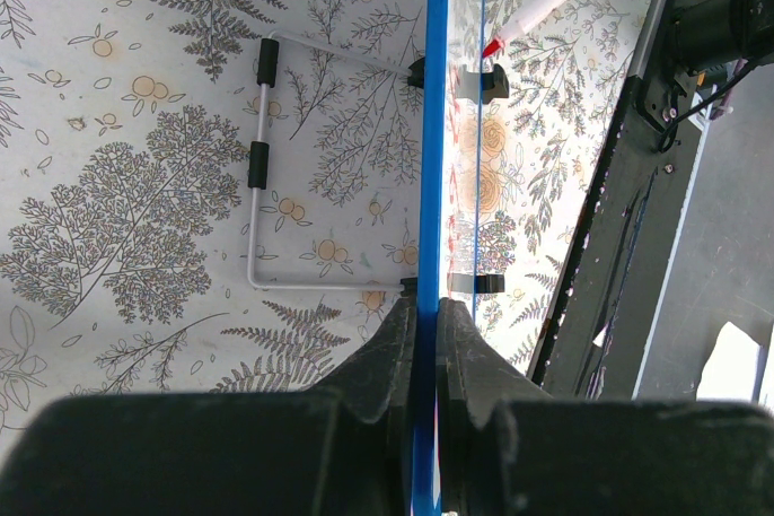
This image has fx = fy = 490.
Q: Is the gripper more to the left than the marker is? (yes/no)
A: yes
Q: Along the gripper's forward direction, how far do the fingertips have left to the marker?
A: 0.078 m
